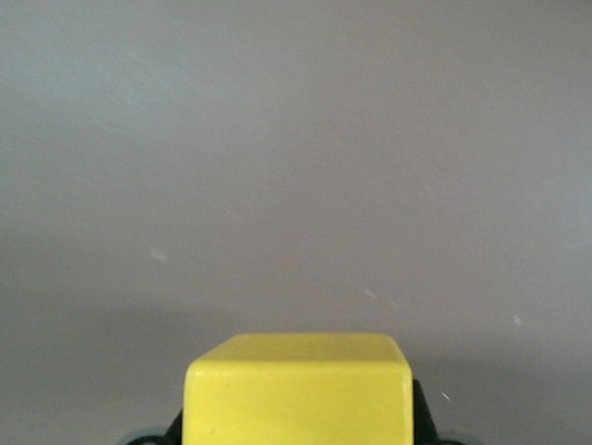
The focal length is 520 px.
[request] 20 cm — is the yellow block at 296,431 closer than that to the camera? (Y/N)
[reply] Y
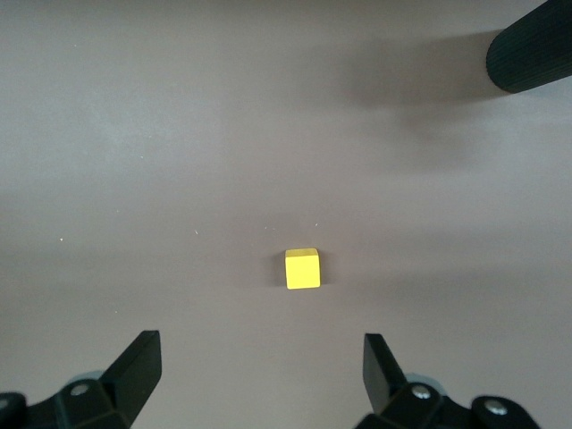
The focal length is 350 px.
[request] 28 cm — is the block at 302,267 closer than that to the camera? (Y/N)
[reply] N
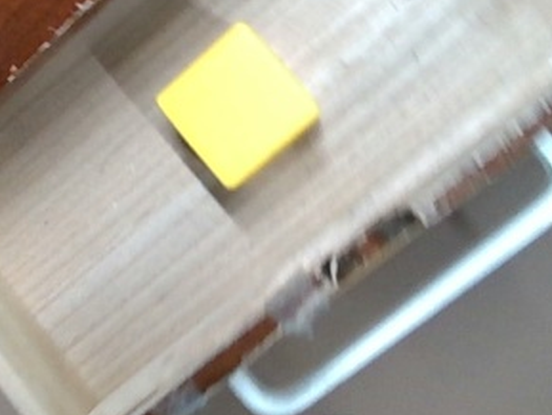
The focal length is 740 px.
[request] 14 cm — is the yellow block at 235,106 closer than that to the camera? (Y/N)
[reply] N
